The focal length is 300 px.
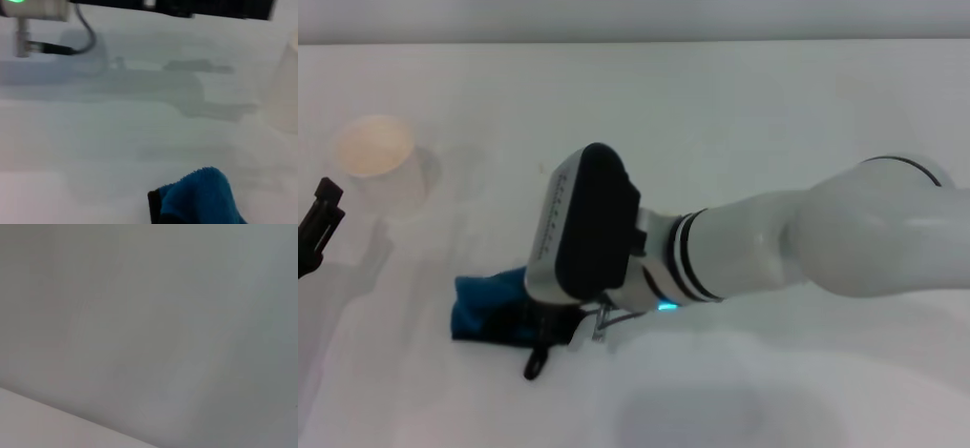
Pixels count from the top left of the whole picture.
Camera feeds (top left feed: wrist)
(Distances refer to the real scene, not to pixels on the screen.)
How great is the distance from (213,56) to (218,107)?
0.281 ft

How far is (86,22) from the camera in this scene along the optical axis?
377 mm

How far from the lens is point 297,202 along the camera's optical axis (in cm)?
24.3

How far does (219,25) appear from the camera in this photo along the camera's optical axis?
0.413 metres

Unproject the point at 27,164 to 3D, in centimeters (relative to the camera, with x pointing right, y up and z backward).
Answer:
(-9.3, -4.0, -23.2)

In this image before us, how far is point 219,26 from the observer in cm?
41.1

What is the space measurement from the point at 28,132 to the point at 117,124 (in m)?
0.074

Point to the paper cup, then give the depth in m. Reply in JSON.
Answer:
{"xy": [292, 87], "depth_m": 0.261}

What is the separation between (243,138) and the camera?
0.919 feet

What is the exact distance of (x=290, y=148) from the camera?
28.0 centimetres

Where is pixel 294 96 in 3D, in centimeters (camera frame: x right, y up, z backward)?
(12.9, 1.3, -26.6)

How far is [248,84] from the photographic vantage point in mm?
334

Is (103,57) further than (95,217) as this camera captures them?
Yes

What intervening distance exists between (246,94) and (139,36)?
0.484ft

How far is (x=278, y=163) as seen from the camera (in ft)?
0.876

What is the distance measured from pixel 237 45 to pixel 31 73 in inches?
9.78

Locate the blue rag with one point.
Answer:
[202,201]

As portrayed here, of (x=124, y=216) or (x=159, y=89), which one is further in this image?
(x=159, y=89)
